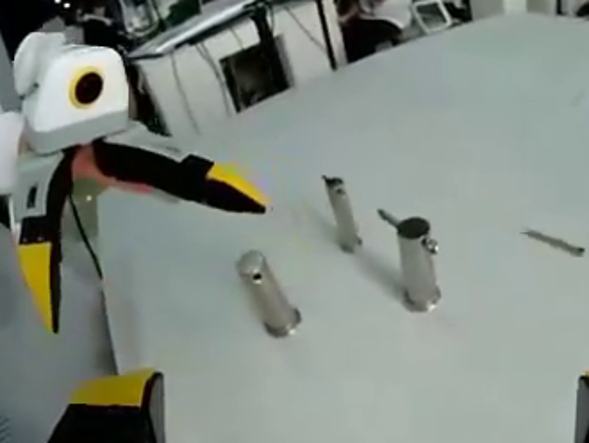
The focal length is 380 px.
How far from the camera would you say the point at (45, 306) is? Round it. It's roughly 17 cm from the lens.
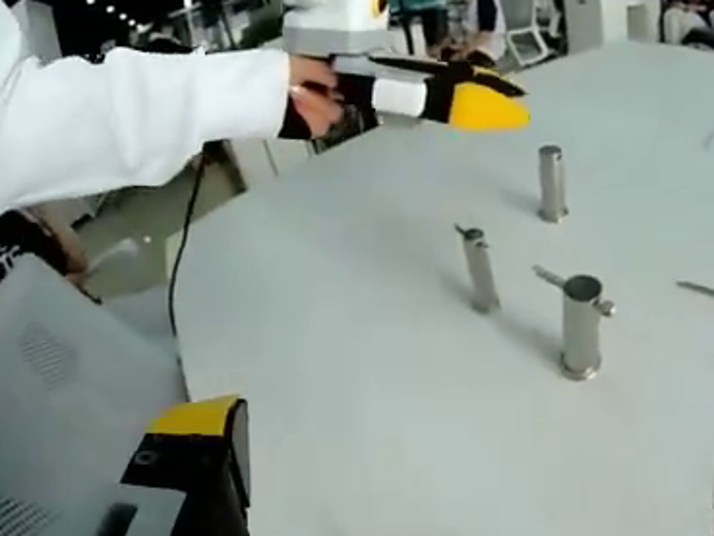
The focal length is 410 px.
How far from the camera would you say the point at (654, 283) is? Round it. It's roughly 23 cm from the lens.
